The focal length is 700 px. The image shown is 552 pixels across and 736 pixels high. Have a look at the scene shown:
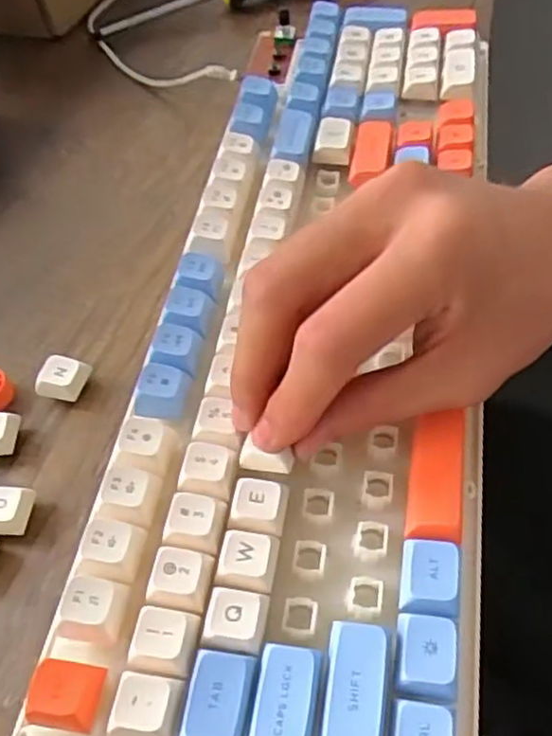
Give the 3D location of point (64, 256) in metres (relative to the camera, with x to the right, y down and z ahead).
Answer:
(-0.107, -0.055, 0.361)

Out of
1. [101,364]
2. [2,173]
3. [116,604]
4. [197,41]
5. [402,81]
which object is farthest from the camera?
[197,41]

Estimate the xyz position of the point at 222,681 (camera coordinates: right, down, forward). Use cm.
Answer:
(-1.5, 8.7, 18.9)

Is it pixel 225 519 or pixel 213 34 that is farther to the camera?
pixel 213 34

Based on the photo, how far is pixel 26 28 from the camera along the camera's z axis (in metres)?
0.499

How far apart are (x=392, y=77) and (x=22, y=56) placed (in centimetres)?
26.9

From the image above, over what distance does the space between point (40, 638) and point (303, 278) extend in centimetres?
15.0

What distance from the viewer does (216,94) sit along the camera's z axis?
437 mm

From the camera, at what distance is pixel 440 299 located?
0.196m

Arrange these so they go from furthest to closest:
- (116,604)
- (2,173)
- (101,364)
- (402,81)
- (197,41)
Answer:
1. (197,41)
2. (2,173)
3. (402,81)
4. (101,364)
5. (116,604)

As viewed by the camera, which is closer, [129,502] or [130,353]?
[129,502]

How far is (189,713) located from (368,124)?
0.894 ft

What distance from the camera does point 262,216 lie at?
30.2 cm

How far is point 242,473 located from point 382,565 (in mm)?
55

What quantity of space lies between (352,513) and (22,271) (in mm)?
219

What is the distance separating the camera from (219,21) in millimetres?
491

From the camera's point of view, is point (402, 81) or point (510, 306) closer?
point (510, 306)

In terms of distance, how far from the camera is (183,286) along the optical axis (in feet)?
0.903

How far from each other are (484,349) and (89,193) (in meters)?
0.260

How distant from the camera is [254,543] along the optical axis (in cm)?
21.5

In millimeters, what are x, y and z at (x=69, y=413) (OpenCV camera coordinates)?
(-86, 20, 294)

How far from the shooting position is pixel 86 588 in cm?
20.3

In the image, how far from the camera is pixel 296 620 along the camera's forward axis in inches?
8.20
